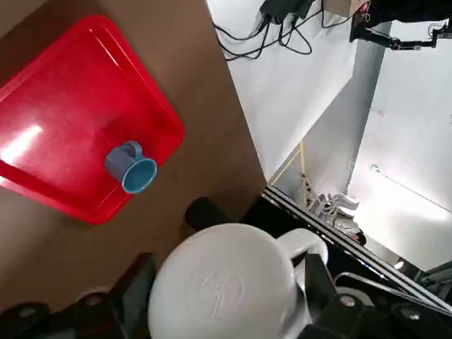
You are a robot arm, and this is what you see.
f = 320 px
To place the blue cup at [135, 170] at the white cup at [226, 293], the robot would have to move it horizontally to the right in the image.
the blue cup at [135, 170] is the destination; in depth from the camera, the white cup at [226, 293] goes farther
